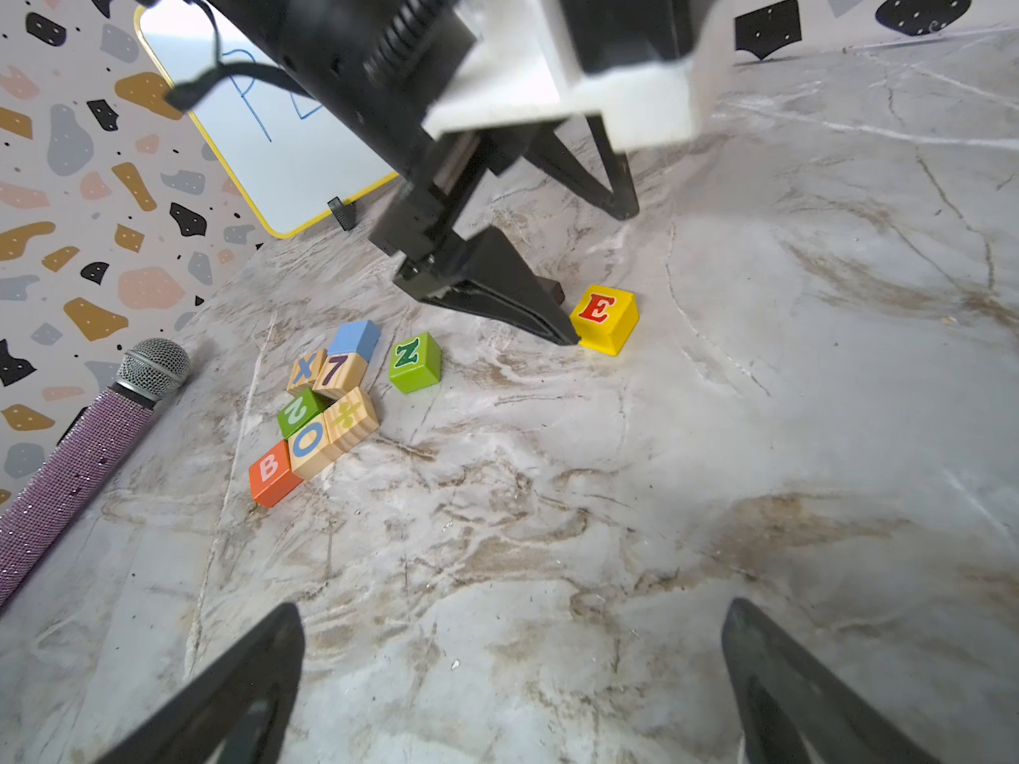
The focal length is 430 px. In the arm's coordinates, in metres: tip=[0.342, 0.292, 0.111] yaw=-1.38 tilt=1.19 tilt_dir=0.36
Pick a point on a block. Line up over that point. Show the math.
Block: pixel (605, 314)
Spot straight below the gripper: (608, 680)
Gap right in the picture ≈ 0.024 m
Gap up in the picture ≈ 0.153 m
Picture right, in the arm's axes = (cos(yaw), sin(yaw)) = (cos(-1.38), sin(-1.38)) = (0.190, -0.982)
Picture up, in the arm's axes = (-sin(yaw), cos(yaw)) = (0.982, 0.190)
Move = gap right × picture right + gap up × picture up = 0.024 × (0.190, -0.982) + 0.153 × (0.982, 0.190) = (0.155, 0.006) m
New position = tip + move = (0.342, 0.292) + (0.155, 0.006) = (0.497, 0.298) m
Length of the move = √(0.155² + 0.006²) = 0.155 m
Lined up already (within 0.02 m)? 0.155 ≥ 0.02, so no
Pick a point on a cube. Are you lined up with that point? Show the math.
Cube: pixel (274, 479)
Spot straight below the gripper: (608, 680)
Gap right in the picture ≈ -0.196 m
Gap up in the picture ≈ 0.106 m
Picture right, in the arm's axes = (cos(yaw), sin(yaw)) = (cos(-1.38), sin(-1.38)) = (0.190, -0.982)
Picture up, in the arm's axes = (-sin(yaw), cos(yaw)) = (0.982, 0.190)
Move = gap right × picture right + gap up × picture up = -0.196 × (0.190, -0.982) + 0.106 × (0.982, 0.190) = (0.067, 0.213) m
New position = tip + move = (0.342, 0.292) + (0.067, 0.213) = (0.409, 0.505) m
Length of the move = √(0.067² + 0.213²) = 0.223 m
Lined up (within 0.02 m)? 0.223 ≥ 0.02, so no
